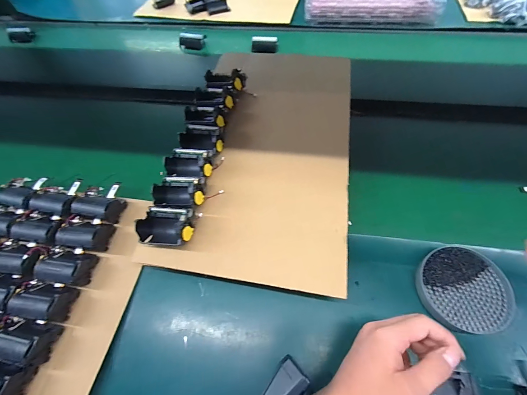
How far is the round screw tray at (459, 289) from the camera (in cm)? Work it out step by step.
Edges: (416, 289), (513, 289)
Real size ≈ 13.6 cm
Apparent size = 513 - 416 = 97 px
Focal length ≈ 270 px
Distance from the camera = focal length · real size / apparent size = 270 · 13.6 / 97 = 37.9 cm
